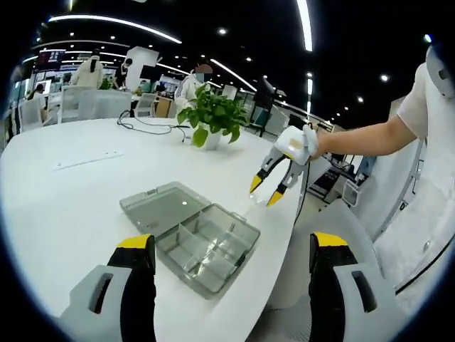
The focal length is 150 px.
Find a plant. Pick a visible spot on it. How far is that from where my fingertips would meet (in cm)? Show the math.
Where the fingertips would meet: at (235, 240), depth: about 11.6 cm
Plant: at (222, 113), depth: about 63.0 cm
Forward = object depth - fingertip depth = 63.0 - 11.6 = 51.4 cm
Right of the fingertips: about -4.2 cm
Down from the fingertips: about -30.9 cm
Distance = sqrt(forward^2 + right^2 + down^2) = sqrt(51.4^2 + (-4.2)^2 + (-30.9)^2) = 60.1 cm
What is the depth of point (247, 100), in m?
5.181
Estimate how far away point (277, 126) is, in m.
5.154
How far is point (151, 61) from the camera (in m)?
3.547
